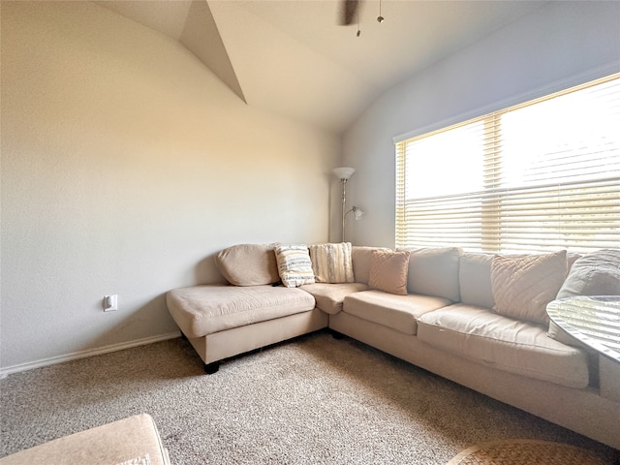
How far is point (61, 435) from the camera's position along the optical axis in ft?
4.03

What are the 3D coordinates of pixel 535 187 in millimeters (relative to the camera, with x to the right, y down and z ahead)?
(1821, -364, 2020)

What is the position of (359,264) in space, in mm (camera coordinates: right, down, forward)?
(576, 375, 2885)

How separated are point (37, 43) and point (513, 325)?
3786 millimetres

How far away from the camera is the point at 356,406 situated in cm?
144

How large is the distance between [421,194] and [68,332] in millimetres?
3480

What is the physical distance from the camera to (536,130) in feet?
6.68

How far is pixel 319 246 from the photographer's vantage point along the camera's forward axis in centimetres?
294

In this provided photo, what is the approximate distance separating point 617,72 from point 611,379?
1958 mm

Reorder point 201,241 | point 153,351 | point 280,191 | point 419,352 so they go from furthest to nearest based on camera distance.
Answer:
point 280,191
point 201,241
point 153,351
point 419,352

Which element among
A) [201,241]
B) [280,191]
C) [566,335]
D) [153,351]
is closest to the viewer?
[566,335]

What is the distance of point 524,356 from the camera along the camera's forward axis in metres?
1.25

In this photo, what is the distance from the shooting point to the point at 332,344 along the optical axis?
7.37 ft

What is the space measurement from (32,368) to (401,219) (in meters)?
3.53

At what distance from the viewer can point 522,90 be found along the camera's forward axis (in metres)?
2.05

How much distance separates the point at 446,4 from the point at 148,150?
9.18ft

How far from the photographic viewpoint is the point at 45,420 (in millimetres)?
1316

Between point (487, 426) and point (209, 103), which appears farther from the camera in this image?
point (209, 103)

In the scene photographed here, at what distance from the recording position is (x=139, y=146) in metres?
2.23

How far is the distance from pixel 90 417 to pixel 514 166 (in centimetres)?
342

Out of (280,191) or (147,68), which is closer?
(147,68)

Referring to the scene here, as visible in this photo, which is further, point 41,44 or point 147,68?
point 147,68

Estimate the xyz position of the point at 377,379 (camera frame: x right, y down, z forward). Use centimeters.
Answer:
(46, 100, 170)
